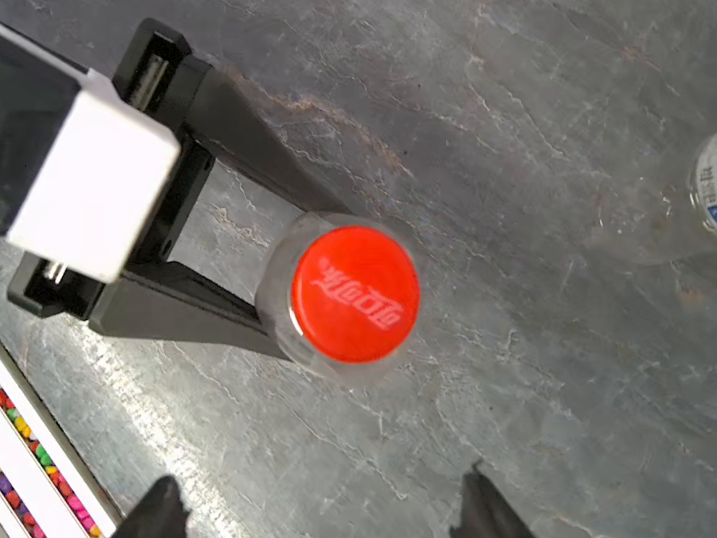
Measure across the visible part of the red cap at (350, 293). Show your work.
Real size: about 3.0 cm
Opposite edges: (292, 284), (418, 305)
Size in the image = sqrt((418 - 292)^2 + (305 - 284)^2) = 128 px
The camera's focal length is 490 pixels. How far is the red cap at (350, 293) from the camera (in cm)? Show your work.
Distance = focal length * real size / size in the image = 490 * 3.0 / 128 = 11.5 cm
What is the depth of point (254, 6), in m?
0.384
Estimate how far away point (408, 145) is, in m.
0.371
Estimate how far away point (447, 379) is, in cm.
34.6
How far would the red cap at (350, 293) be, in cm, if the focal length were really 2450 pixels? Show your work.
Distance = focal length * real size / size in the image = 2450 * 3.0 / 128 = 57.4 cm
